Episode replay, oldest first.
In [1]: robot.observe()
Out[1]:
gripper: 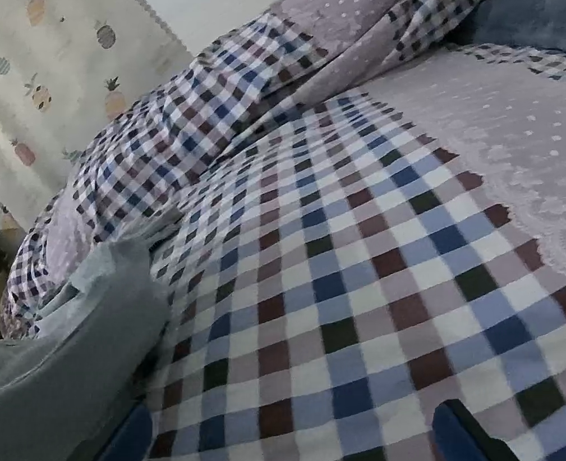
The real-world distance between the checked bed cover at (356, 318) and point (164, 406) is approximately 169 millimeters.
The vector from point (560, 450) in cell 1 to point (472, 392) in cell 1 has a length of 61 millimeters.
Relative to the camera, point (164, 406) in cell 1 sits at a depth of 242 millimeters.
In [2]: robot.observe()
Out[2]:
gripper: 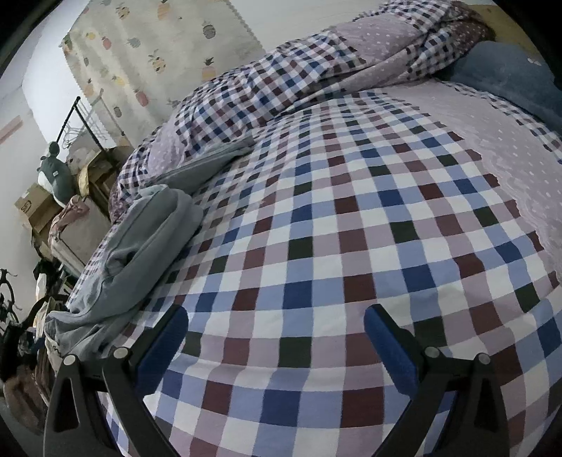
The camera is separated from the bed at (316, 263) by 185 millimeters.
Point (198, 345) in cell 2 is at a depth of 175 millimeters.
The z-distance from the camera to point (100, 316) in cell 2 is 223 millimeters.
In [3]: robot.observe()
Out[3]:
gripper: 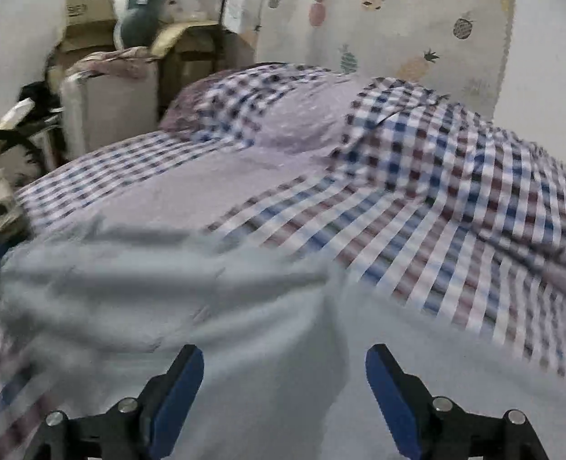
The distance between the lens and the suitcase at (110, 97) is 879 millimeters.
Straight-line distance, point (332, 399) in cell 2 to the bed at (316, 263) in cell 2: 113 millimeters.
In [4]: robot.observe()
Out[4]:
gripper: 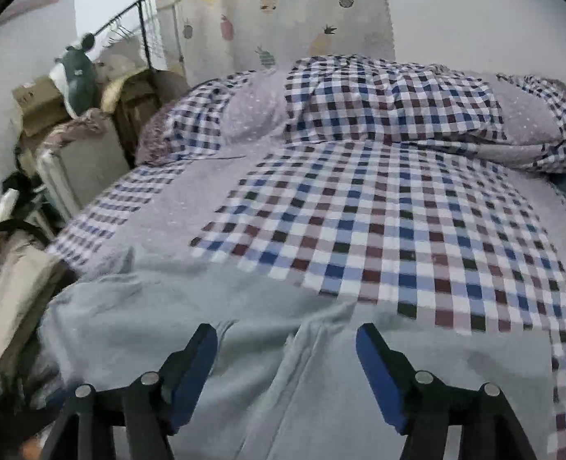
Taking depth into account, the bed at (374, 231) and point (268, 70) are 736 millimeters apart.
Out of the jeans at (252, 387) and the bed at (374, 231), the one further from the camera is the bed.
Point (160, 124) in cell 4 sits 788 millimeters from the camera.
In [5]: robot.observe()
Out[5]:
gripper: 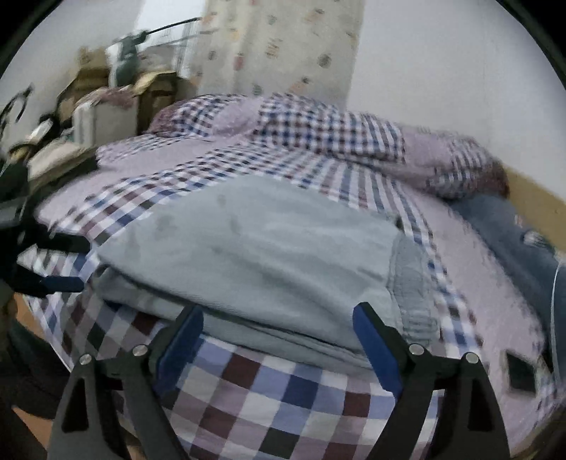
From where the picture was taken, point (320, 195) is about 335 millimeters away.
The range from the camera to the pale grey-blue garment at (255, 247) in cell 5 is 212 millimeters.
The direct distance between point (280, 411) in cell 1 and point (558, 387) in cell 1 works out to 163 millimeters.
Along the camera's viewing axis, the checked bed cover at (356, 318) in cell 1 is 223 millimeters out.
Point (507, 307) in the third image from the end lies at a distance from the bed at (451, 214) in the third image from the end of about 238 millimeters.
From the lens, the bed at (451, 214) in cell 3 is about 523 millimeters away.
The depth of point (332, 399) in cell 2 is 101 millimeters.
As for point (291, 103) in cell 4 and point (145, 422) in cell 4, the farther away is point (291, 103) in cell 4.
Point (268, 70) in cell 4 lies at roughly 782 millimeters from the camera.
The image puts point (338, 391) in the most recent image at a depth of 146 millimeters.
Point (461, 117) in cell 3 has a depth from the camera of 579 millimeters.
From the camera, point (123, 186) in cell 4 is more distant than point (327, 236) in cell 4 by 322 millimeters.
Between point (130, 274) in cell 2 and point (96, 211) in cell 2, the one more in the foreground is point (130, 274) in cell 2.
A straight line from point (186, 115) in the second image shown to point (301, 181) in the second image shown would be 593 millimeters long.
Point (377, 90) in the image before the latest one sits 581 millimeters from the camera.
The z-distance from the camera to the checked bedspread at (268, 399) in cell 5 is 138 millimeters.
